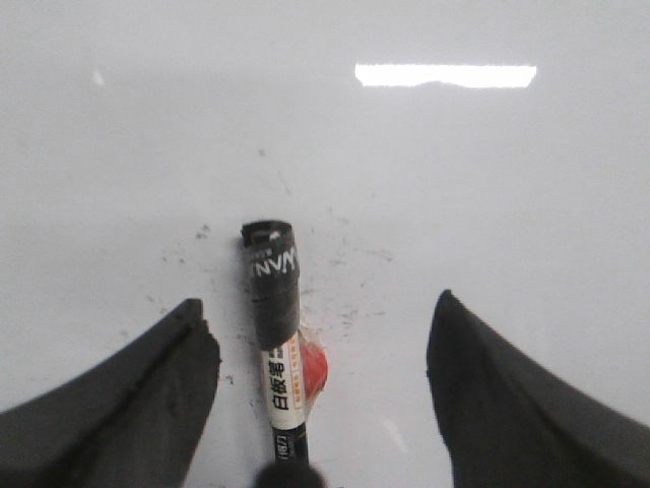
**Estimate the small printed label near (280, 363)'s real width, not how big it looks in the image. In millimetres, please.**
15

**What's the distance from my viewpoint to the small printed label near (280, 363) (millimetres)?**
206

